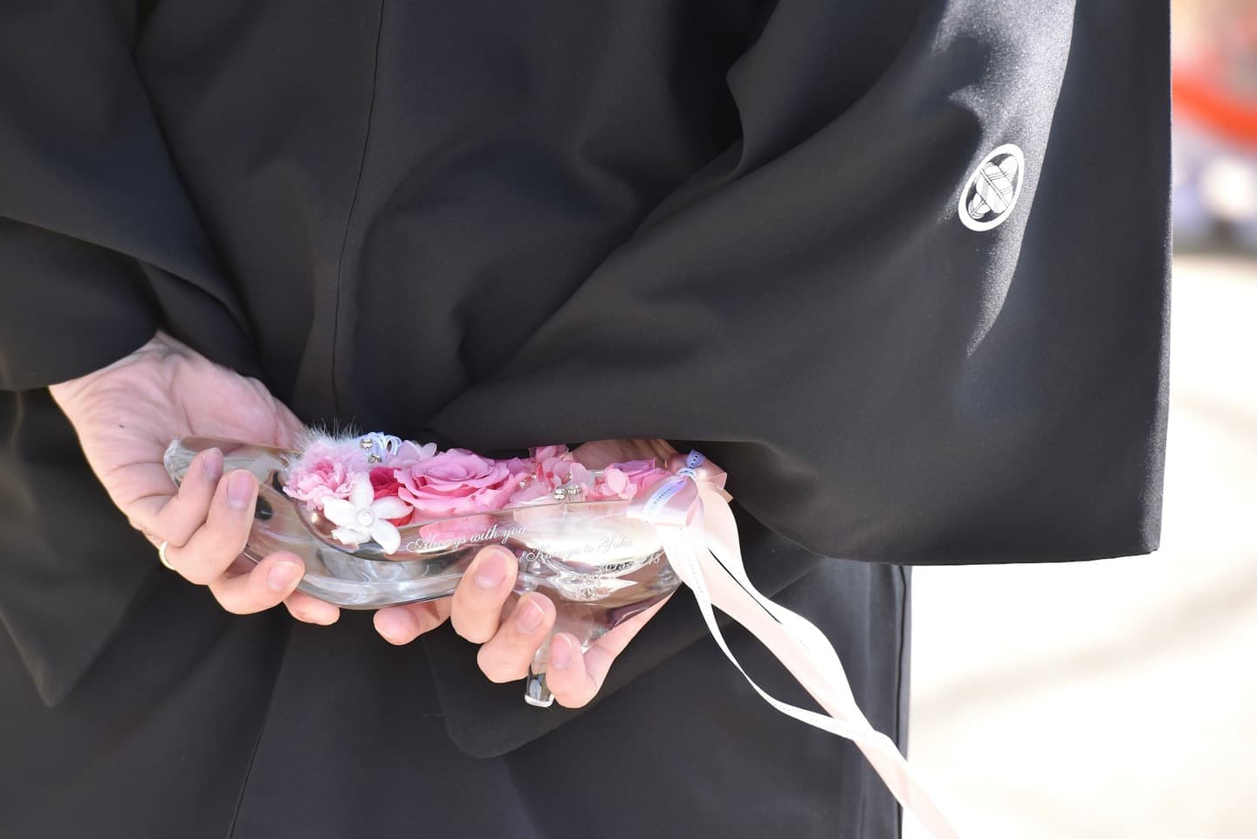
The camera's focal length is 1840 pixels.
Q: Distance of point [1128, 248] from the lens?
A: 75.6 centimetres
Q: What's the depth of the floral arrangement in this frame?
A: 76.7 centimetres
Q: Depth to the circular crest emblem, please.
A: 72.7 centimetres
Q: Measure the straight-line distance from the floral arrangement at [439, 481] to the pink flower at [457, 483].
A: 0.8 centimetres
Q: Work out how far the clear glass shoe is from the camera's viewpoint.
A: 77.8 centimetres
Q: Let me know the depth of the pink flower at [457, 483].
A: 76.5 centimetres
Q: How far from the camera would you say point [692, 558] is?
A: 75.8 centimetres
